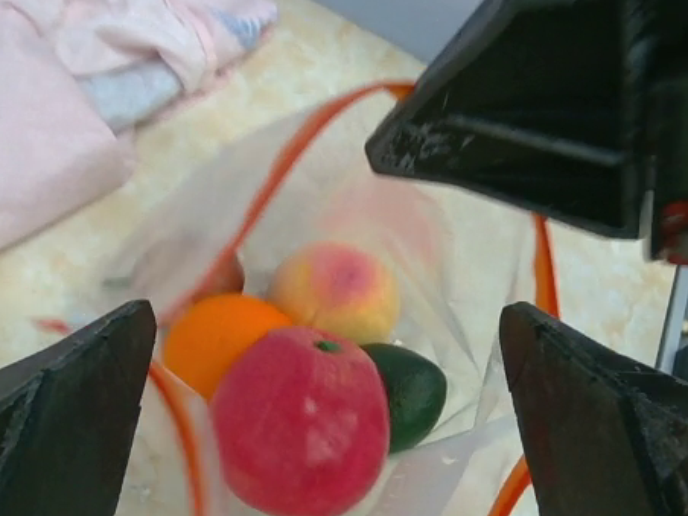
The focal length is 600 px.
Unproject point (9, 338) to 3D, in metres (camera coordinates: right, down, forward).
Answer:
(-0.202, 0.049, 0.351)

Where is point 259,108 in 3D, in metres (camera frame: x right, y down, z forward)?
(-0.071, -0.126, 0.496)

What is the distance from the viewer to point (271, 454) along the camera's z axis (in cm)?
24.1

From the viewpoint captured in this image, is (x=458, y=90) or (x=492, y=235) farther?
(x=492, y=235)

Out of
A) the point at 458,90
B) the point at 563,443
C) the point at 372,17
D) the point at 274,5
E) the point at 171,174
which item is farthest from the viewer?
the point at 372,17

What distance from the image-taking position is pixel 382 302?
356mm

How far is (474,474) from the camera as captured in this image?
38.5 centimetres

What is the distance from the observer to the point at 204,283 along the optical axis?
0.401m

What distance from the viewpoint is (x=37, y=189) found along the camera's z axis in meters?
0.360

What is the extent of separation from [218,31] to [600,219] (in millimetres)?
390

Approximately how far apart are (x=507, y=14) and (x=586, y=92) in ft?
0.084

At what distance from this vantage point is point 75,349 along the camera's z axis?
0.359ft

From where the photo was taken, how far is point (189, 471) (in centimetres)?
34.2

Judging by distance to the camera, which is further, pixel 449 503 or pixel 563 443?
pixel 449 503

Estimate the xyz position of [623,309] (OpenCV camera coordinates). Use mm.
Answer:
(225, 41, 485)

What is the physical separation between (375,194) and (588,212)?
0.330 m

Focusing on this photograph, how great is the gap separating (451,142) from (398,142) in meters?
0.016

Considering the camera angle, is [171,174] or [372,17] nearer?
[171,174]

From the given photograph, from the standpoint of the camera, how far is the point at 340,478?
244mm

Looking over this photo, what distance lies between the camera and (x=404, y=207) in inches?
18.83

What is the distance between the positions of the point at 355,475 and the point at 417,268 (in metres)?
0.227

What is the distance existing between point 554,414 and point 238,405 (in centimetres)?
16.4

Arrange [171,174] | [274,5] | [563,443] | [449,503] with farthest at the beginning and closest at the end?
[274,5], [171,174], [449,503], [563,443]
